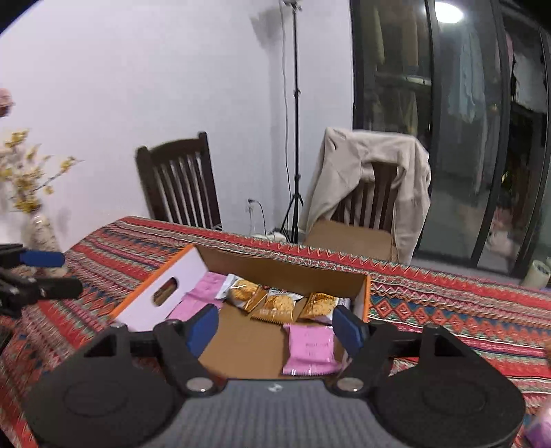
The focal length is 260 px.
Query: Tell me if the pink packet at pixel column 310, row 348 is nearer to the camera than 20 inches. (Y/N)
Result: Y
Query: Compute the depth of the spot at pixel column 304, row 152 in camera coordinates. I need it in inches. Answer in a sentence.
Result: The spot at pixel column 304, row 152 is at a depth of 67.4 inches.
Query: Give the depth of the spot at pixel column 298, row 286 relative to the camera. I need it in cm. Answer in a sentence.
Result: The spot at pixel column 298, row 286 appears at a camera distance of 43.3 centimetres.
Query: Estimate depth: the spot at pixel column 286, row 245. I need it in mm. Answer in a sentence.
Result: The depth of the spot at pixel column 286, row 245 is 598 millimetres.
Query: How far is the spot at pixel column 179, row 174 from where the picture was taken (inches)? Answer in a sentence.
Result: From where the picture was taken, the spot at pixel column 179, row 174 is about 39.1 inches away.
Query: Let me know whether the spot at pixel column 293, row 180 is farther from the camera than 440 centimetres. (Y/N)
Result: N
